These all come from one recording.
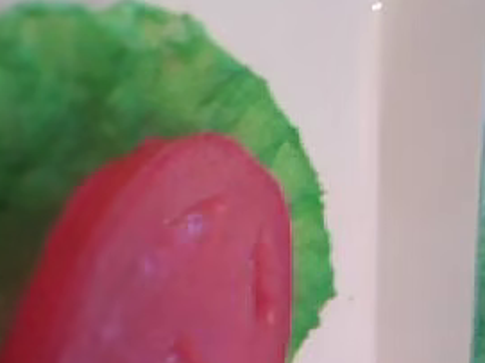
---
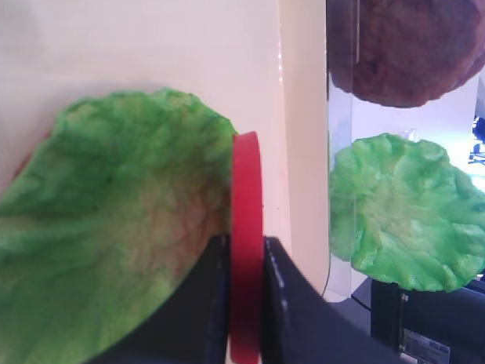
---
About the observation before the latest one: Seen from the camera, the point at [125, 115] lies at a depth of 5.4 inches.
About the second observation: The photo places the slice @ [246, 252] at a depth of 3.9 inches.
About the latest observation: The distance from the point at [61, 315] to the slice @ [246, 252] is 2.8 inches.
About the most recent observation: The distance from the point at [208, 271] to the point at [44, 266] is 2.2 inches.
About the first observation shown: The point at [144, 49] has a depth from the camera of 5.4 inches.
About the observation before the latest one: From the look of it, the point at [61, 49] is 4.9 inches from the camera.
